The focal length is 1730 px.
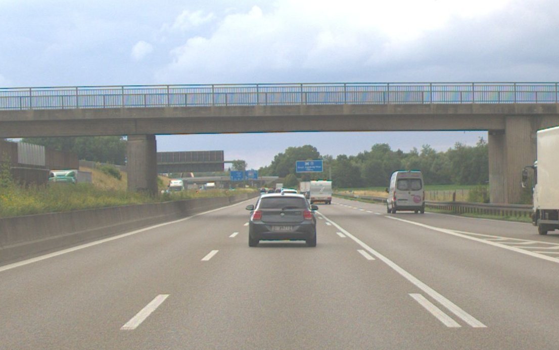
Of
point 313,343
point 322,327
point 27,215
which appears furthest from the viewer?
point 27,215

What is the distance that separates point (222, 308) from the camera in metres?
22.1

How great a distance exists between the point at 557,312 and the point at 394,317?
225 cm

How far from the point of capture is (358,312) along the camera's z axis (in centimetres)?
2119

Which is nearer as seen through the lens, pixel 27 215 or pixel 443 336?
pixel 443 336

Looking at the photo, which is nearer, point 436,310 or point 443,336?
point 443,336

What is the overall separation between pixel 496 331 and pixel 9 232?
19.6 m

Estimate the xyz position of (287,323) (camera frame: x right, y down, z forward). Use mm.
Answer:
(88, 1644, 19249)

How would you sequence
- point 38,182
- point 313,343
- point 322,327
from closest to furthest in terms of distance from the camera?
point 313,343
point 322,327
point 38,182

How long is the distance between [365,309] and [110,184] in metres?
41.7

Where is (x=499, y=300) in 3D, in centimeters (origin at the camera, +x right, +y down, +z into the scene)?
(302, 170, 2372)

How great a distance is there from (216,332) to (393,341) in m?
2.24

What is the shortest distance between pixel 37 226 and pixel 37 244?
58cm

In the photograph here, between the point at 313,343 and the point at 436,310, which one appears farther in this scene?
the point at 436,310

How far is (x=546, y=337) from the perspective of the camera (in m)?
17.6

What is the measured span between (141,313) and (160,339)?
11.8 ft

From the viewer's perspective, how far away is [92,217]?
5051 centimetres

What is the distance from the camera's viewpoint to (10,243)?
36.1 meters

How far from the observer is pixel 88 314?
69.3ft

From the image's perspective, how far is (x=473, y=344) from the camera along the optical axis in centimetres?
1688

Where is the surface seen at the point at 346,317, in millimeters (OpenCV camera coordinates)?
(780, 1647, 20205)

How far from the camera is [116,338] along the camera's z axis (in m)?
17.5

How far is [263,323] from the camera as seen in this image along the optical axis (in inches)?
759
